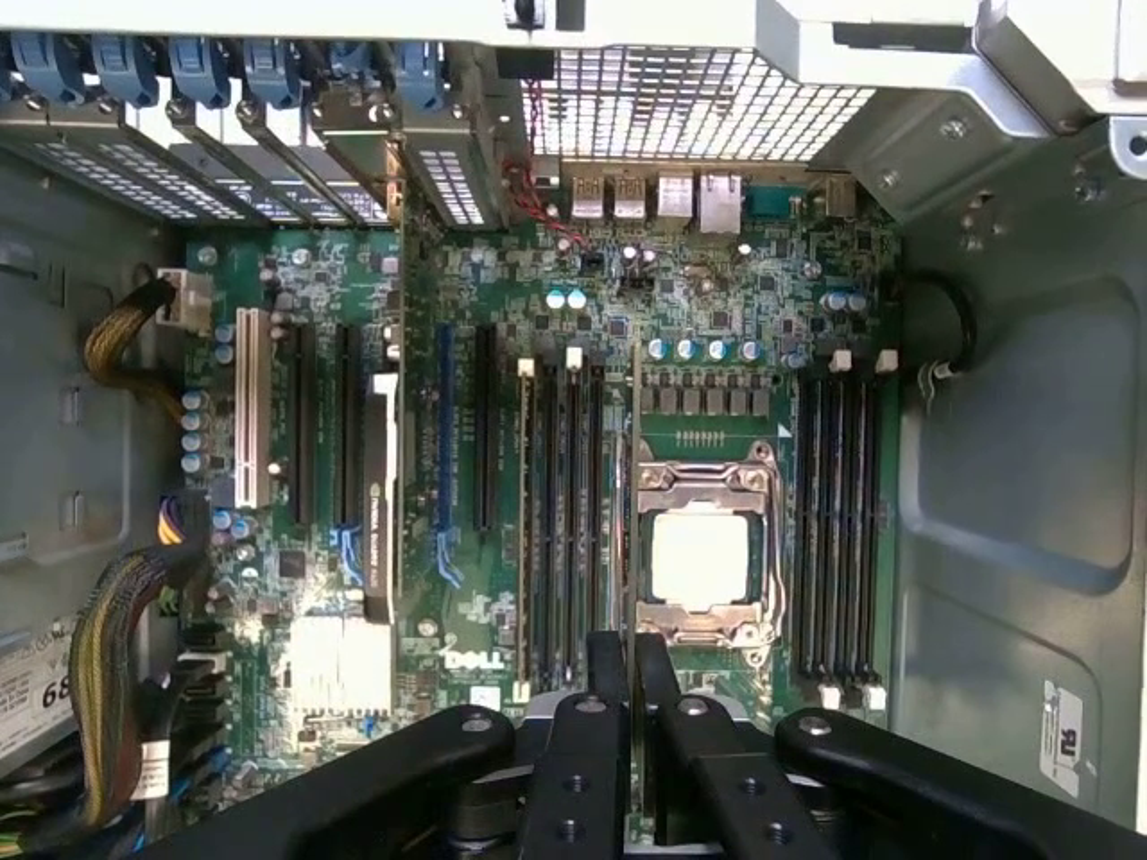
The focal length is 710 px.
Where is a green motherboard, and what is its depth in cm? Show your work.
Location: (674, 344)
Endpoints: (214, 510), (892, 473)
Size in the image = sqrt((892 - 214)**2 + (510 - 473)**2) = 679 px
True size ~ 30.5 cm
Depth = focal length * true size / size in the image = 710 * 30.5 / 679 = 31.9 cm
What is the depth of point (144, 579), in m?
0.240
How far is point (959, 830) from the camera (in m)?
0.081
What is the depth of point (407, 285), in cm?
24.7
